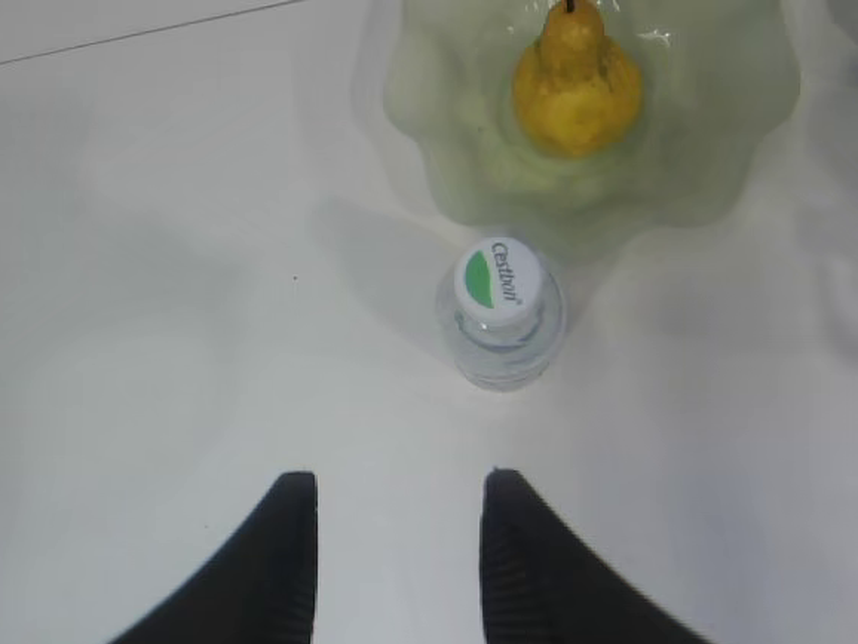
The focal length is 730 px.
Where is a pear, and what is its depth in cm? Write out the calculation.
Position in the image: (579, 85)
Edge pixels: (538, 38), (611, 143)
Size in pixels = √((611 − 538)² + (143 − 38)²) = 128 px
Physical size ≈ 7.0 cm
Depth = focal length × physical size ÷ size in pixels = 730 × 7.0 ÷ 128 = 39.9 cm
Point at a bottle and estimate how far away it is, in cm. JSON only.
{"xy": [499, 300], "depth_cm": 26.1}
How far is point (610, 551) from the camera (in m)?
0.406
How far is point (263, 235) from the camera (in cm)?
47.0
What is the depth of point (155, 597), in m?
0.442
